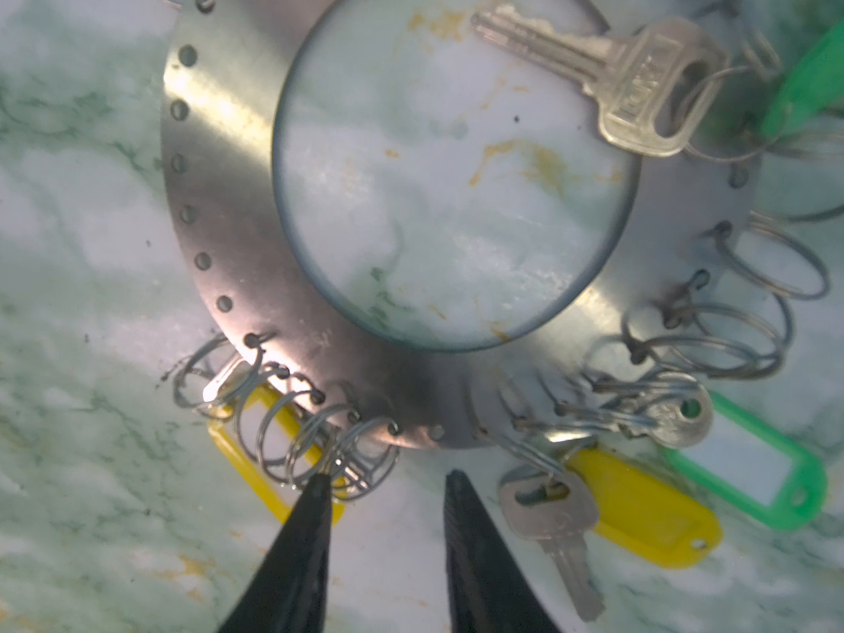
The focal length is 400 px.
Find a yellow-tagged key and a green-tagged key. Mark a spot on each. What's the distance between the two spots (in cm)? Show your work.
Yellow-tagged key: at (652, 520), depth ≈ 11.1 cm
Green-tagged key: at (758, 471), depth ≈ 10.9 cm
Offset in the image plane ≈ 3.1 cm
Depth offset = 11.1 − 10.9 = 0.2 cm
Distance = √(offset in the image plane² + depth offset²) = √(3.1² + 0.2²) = 3.1 cm
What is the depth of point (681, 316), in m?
0.102
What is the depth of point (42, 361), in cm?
11.4
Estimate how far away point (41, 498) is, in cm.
12.3
